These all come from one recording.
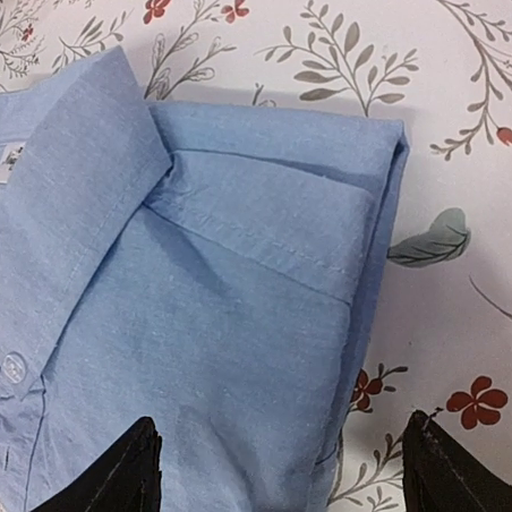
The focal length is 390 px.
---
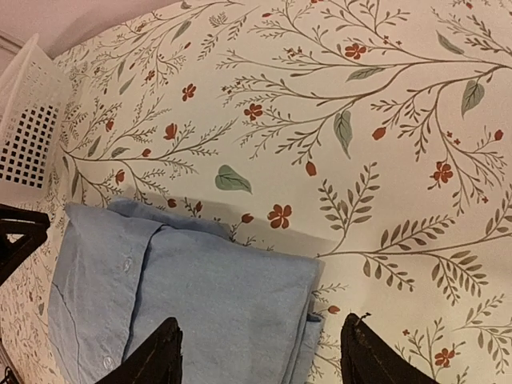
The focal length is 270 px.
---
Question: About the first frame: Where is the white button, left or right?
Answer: Left.

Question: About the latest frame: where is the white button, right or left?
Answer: Left.

